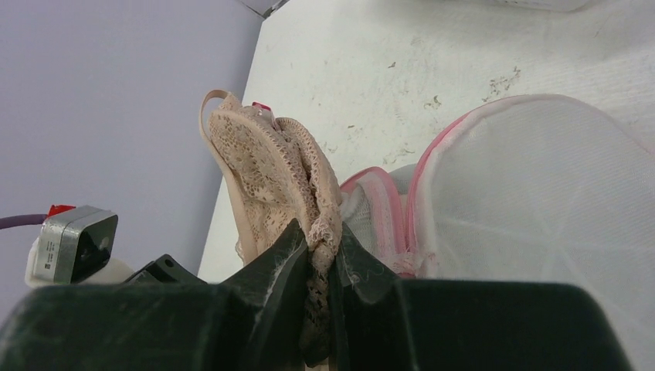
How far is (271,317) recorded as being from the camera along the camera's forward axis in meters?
0.051

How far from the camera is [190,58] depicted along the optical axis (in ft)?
2.453

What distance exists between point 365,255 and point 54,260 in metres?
0.204

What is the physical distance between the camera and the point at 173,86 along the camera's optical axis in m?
0.724

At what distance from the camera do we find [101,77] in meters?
0.642

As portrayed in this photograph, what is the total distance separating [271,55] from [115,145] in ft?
1.202

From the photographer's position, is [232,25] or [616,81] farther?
[232,25]

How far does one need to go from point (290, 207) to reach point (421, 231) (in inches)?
3.13

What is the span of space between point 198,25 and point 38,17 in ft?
0.939

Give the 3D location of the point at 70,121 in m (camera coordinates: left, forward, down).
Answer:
(0.468, 0.609, -0.116)

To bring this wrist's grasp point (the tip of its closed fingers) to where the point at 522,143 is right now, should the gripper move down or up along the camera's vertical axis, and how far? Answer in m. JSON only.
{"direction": "up", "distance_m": 0.044}

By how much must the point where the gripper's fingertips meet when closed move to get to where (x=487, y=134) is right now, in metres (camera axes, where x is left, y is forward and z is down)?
(-0.109, 0.067, -0.051)

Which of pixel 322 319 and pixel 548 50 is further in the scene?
pixel 548 50

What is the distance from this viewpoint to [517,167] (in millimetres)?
207

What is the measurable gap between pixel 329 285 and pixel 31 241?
692mm

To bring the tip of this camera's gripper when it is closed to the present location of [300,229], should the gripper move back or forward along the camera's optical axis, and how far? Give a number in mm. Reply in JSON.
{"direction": "back", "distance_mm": 23}

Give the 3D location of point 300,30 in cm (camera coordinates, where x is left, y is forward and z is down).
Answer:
(4.7, 64.8, -30.0)

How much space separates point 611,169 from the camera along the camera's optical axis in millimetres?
184

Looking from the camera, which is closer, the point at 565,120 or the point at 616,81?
the point at 565,120

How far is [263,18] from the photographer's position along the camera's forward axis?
33.91 inches

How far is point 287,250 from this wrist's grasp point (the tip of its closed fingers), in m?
0.047

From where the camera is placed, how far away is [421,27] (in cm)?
39.8

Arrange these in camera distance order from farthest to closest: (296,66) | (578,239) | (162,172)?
(162,172) → (296,66) → (578,239)

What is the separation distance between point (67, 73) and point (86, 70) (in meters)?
0.030

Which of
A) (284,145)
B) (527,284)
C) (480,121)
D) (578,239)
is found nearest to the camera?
(527,284)

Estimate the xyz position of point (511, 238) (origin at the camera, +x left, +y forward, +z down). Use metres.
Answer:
(-0.114, 0.203, 0.033)

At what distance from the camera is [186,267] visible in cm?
72.8
